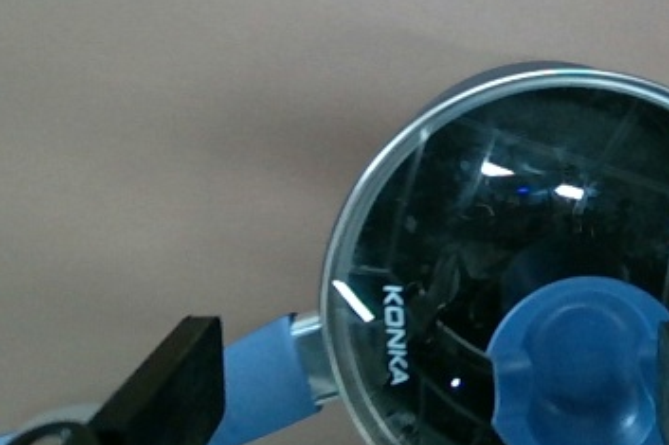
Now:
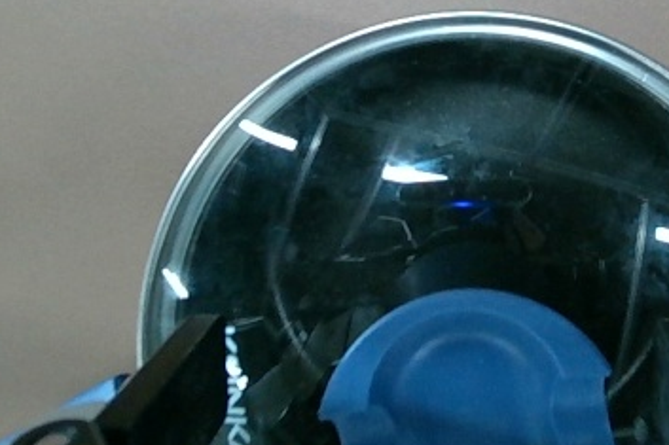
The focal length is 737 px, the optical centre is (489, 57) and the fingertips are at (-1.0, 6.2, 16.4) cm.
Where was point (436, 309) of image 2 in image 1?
[567, 289]
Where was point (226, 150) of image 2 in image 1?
[391, 162]
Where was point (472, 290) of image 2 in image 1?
[592, 277]
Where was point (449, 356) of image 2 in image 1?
[571, 319]
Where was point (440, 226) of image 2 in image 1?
[536, 214]
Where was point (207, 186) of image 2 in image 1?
[377, 185]
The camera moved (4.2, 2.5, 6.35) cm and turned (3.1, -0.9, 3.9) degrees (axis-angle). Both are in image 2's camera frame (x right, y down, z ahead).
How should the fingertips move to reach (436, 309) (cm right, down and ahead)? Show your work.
Same point in image 1: (567, 289)
Lens distortion: small
Corrected for the turn = (567, 289) rotated by (-3.1, 0.9, -3.9) degrees = (598, 328)
Shift in x = 598 - 436 = 162 px
Pixels from centre = 598 - 489 = 109 px
Depth = (focal length × move right - pixels from centre × move ahead) / shift = (737 × 4.2 - 109 × 6.35) / 162 = (3095.4 - 692.15) / 162 = 2403.25 / 162 = 14.8 cm
Right of the camera = (x - centre x) × depth / focal length = (436 - 489) × 14.8 / 737 = -1.1 cm
Down from the camera = (y - centre y) × depth / focal length = (309 - 57) × 14.8 / 737 = 5.1 cm
Offset = (right, down, depth) - fingertips = (-1.1, 5.1, 14.8) - (-1.0, 6.2, 16.4) = (-0.1, -1.1, -1.6) cm
Would closing now pinch that exact spot? maybe
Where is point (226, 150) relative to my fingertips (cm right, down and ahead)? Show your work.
Same point in image 1: (391, 162)
Lens distortion: small
Corrected for the turn = (391, 162) rotated by (-3.1, 0.9, -3.9) degrees = (411, 209)
Shift in x = 411 - 226 = 185 px
Pixels from centre = 411 - 489 = -78 px
Depth = (focal length × move right - pixels from centre × move ahead) / shift = (737 × 4.2 - (-78) × 6.35) / 185 = (3095.4 - (-495.3)) / 185 = 3590.7 / 185 = 19.4 cm
Right of the camera = (x - centre x) × depth / focal length = (226 - 489) × 19.4 / 737 = -6.9 cm
Down from the camera = (y - centre y) × depth / focal length = (150 - 57) × 19.4 / 737 = 2.4 cm
Offset = (right, down, depth) - fingertips = (-6.9, 2.4, 19.4) - (-1.0, 6.2, 16.4) = (-5.9, -3.8, 3.0) cm
Would closing now pinch that exact spot? no
